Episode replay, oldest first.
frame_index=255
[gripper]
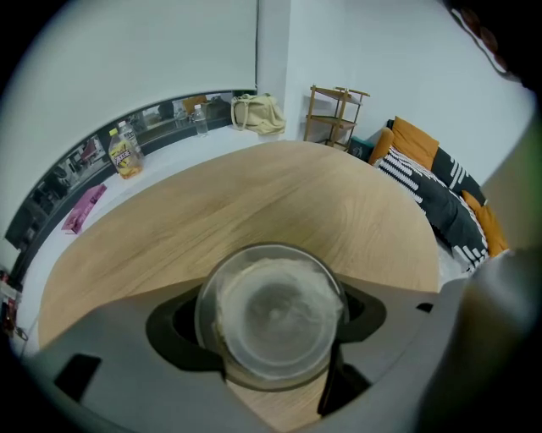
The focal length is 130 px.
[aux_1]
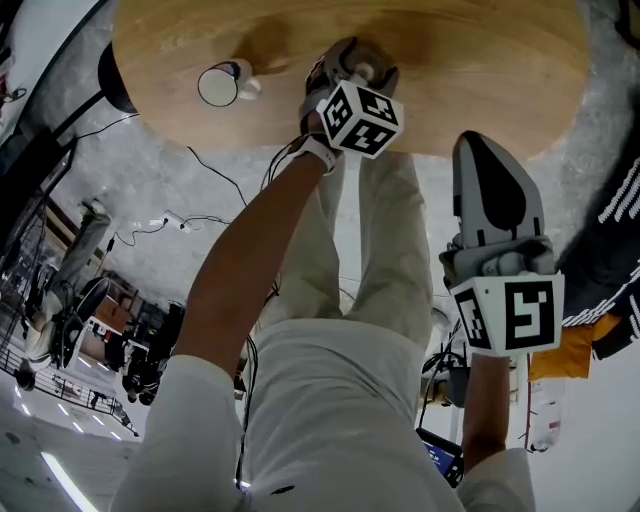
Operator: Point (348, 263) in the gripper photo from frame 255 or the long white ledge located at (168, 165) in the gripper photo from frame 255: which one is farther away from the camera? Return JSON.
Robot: {"answer": "long white ledge located at (168, 165) in the gripper photo from frame 255"}
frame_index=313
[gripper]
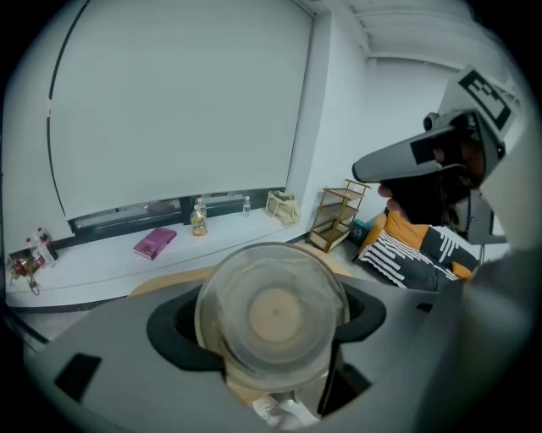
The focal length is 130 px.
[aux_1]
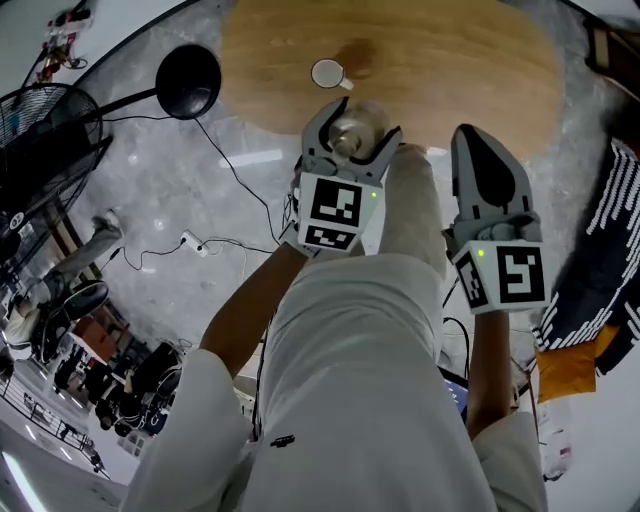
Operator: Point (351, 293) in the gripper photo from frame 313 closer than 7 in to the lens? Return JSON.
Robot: {"answer": true}
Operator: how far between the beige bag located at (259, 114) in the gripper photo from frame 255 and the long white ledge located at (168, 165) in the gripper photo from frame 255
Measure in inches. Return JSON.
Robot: {"answer_in": 20.7}
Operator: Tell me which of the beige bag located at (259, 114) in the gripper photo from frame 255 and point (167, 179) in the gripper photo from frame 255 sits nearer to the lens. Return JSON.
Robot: {"answer": "point (167, 179) in the gripper photo from frame 255"}
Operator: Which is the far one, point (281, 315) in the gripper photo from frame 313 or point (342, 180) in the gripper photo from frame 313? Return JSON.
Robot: {"answer": "point (342, 180) in the gripper photo from frame 313"}
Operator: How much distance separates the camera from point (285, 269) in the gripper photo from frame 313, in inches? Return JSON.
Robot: {"answer_in": 3.6}
